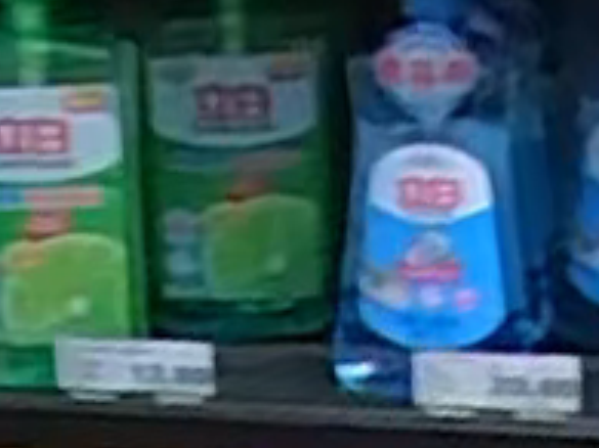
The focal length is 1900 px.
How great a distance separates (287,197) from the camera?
1160 millimetres

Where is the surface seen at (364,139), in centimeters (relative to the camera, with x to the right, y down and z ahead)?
(3.6, -4.8, 107.5)

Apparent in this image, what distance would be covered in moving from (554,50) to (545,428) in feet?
0.705

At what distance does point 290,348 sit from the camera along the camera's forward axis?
43.95 inches

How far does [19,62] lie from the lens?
3.502ft

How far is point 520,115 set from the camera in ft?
3.496

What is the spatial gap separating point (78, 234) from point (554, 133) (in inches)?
11.07

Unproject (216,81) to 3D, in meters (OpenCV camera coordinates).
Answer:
(-0.048, -0.083, 1.120)

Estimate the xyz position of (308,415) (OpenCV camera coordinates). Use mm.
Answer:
(5, 111, 1099)

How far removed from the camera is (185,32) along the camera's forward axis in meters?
1.096

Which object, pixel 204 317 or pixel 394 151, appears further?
pixel 204 317

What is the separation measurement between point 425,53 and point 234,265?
0.705ft

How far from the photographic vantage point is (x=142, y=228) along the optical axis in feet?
3.700

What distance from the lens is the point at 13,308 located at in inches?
44.11

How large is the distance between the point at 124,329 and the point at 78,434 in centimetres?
7.1

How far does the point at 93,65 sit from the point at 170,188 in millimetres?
96

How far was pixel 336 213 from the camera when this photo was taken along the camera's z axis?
1.174 metres

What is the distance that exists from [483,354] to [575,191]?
124 millimetres

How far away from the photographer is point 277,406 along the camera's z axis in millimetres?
1095
